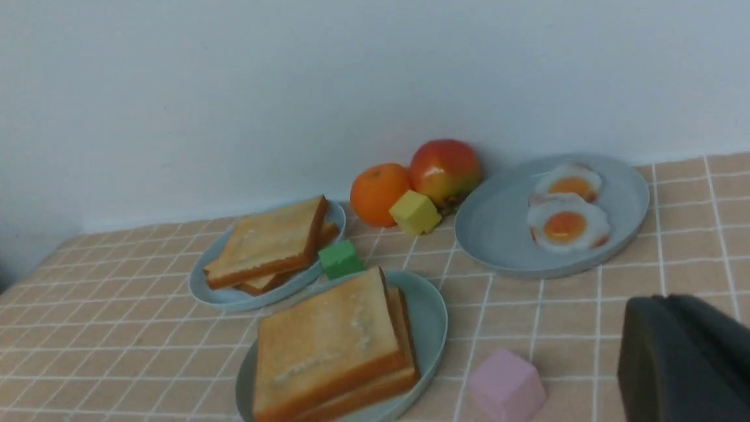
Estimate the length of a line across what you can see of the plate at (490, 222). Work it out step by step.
True size ≈ 18.3 cm
Edges: (458, 241), (649, 193)
Apparent size = √((649 − 458)² + (241 − 193)²) = 197 px
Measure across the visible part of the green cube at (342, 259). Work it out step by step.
True size ≈ 3.4 cm
Edges: (323, 267), (356, 254)
Apparent size = √((356 − 323)² + (267 − 254)²) = 35 px
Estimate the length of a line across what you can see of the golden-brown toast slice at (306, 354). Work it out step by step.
True size ≈ 11.6 cm
Edges: (255, 378), (391, 316)
Apparent size = √((391 − 255)² + (378 − 316)²) = 149 px
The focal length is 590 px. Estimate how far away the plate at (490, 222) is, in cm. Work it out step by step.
Depth = focal length × true size ÷ apparent size = 590 × 18.3 ÷ 197 = 54.8 cm
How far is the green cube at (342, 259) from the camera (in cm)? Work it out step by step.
Depth = focal length × true size ÷ apparent size = 590 × 3.4 ÷ 35 = 57.3 cm
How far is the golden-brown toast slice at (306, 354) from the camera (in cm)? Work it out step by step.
Depth = focal length × true size ÷ apparent size = 590 × 11.6 ÷ 149 = 45.9 cm
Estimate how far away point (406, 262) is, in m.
0.600
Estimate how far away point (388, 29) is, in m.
0.606
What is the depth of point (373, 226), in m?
0.675
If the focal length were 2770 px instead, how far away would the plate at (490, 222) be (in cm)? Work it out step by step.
Depth = focal length × true size ÷ apparent size = 2770 × 18.3 ÷ 197 = 257.3 cm
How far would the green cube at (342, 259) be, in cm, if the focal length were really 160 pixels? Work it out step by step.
Depth = focal length × true size ÷ apparent size = 160 × 3.4 ÷ 35 = 15.5 cm
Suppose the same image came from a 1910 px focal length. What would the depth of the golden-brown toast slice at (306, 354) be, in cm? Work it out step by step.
Depth = focal length × true size ÷ apparent size = 1910 × 11.6 ÷ 149 = 148.7 cm
